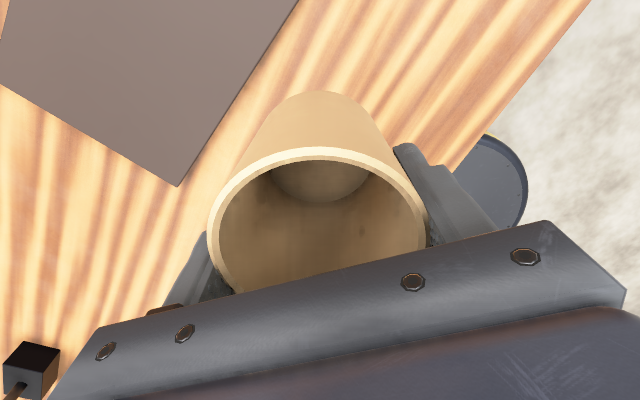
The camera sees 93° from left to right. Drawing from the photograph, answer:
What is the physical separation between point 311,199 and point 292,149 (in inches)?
4.23

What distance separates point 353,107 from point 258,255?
0.08 meters

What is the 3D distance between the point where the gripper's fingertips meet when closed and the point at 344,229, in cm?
2.8

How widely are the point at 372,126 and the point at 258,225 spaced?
6.9cm

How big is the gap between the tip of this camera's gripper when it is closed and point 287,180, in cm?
3.7

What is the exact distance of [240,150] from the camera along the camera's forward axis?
412mm

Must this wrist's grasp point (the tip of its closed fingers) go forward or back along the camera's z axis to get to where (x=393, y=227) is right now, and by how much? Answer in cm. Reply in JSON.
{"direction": "back", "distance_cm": 2.4}

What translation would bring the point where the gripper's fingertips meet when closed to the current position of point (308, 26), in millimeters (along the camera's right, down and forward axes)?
(-14, -185, 182)

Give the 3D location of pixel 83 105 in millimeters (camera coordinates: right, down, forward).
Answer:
(-284, -113, 366)

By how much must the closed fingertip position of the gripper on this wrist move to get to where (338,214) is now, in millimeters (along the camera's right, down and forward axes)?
(10, 16, 23)

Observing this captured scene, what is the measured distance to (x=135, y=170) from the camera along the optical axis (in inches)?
16.79

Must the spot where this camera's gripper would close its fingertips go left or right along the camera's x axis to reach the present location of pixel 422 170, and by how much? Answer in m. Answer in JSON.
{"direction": "right", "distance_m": 0.038}

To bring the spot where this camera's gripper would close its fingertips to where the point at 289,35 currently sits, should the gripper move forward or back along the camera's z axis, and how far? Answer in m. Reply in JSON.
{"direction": "forward", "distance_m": 0.186}

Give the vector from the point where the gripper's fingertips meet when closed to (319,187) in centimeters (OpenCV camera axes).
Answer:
(-0.1, -0.1, 3.2)

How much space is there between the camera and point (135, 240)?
1.607ft

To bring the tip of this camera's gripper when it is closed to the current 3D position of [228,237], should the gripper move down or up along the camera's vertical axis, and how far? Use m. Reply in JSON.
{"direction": "down", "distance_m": 0.021}

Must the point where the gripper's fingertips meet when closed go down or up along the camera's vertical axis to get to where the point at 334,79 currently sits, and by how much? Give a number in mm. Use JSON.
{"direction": "up", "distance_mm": 137}

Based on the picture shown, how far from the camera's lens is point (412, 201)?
94 millimetres

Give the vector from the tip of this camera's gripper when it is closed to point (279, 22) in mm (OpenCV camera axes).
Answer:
(-44, -181, 168)

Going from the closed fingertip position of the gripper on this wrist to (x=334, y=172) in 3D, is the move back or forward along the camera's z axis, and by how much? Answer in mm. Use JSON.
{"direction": "forward", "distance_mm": 27}
